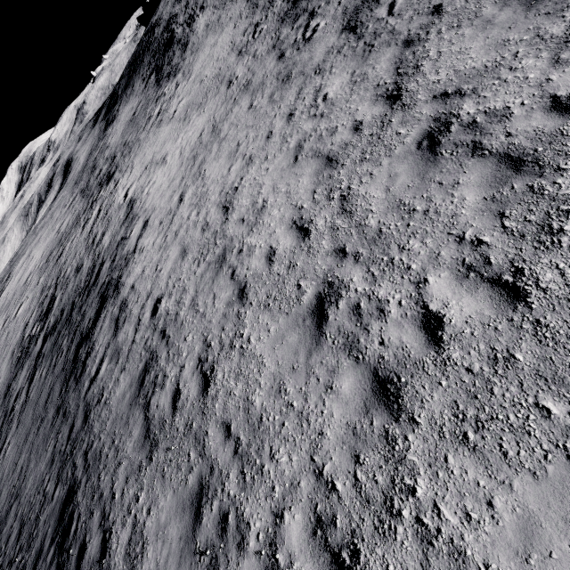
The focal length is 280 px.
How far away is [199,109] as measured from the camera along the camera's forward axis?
18.6m

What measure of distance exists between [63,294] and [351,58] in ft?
65.2

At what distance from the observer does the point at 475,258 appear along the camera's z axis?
421 centimetres

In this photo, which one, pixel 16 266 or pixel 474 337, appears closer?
pixel 474 337

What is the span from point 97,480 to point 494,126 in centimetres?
1187

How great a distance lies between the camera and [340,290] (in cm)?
537

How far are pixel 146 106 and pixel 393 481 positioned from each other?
130ft

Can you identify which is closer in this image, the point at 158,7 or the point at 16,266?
the point at 16,266

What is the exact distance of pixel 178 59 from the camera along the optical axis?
3161 centimetres

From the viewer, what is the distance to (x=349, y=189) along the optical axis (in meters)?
6.54

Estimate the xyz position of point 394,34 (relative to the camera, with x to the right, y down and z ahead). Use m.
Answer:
(3.29, -7.50, 8.52)

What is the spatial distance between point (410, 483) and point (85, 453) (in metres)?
9.15

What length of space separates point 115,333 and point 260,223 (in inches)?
280

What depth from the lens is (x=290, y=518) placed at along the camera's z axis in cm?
406

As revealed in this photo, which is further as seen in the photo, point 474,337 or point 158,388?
point 158,388

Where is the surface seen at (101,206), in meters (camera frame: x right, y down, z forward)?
(-14.81, -6.38, 23.06)

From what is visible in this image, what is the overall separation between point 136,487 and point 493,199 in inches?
353

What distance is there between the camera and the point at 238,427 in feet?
17.5

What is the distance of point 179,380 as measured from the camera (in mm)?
7020

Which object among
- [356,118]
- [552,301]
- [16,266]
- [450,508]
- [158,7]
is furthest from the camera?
[158,7]

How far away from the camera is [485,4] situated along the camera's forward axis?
6734 millimetres

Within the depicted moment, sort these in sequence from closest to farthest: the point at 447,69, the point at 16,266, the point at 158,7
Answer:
the point at 447,69 → the point at 16,266 → the point at 158,7

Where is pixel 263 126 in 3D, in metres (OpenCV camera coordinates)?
(-0.86, -6.26, 11.23)
